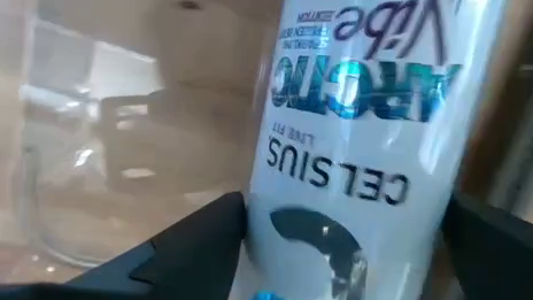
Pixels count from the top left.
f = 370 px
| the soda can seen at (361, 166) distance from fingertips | 0.033 metres. |
